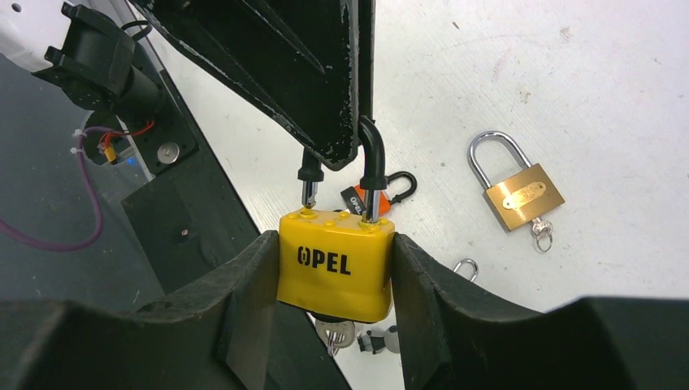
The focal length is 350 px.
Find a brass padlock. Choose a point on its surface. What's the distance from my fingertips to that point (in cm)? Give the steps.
Where the fingertips would meet: at (334, 237), depth ≈ 14.9 cm
Brass padlock: at (525, 197), depth ≈ 37.1 cm
Ahead = object depth - fingertip depth = 37.1 - 14.9 = 22.2 cm
Right of the fingertips ≈ 19.7 cm
Down from the fingertips ≈ -1.6 cm
Total distance = sqrt(ahead^2 + right^2 + down^2) = sqrt(22.2^2 + 19.7^2 + (-1.6)^2) = 29.7 cm
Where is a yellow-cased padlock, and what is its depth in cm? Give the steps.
Position in the image: (335, 253)
Opposite edges: (333, 316), (337, 212)
Apparent size = sqrt((337 - 333)^2 + (316 - 212)^2) = 104 px
True size ≈ 4.0 cm
Depth = focal length * true size / apparent size = 350 * 4.0 / 104 = 13.5 cm
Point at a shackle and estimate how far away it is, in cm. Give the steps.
Position in the image: (374, 180)
Opposite edges: (371, 120), (374, 221)
Apparent size = sqrt((374 - 371)^2 + (221 - 120)^2) = 101 px
True size ≈ 3.8 cm
Depth = focal length * true size / apparent size = 350 * 3.8 / 101 = 13.2 cm
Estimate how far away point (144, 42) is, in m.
0.497
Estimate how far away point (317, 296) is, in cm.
13.1
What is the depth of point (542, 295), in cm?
36.4
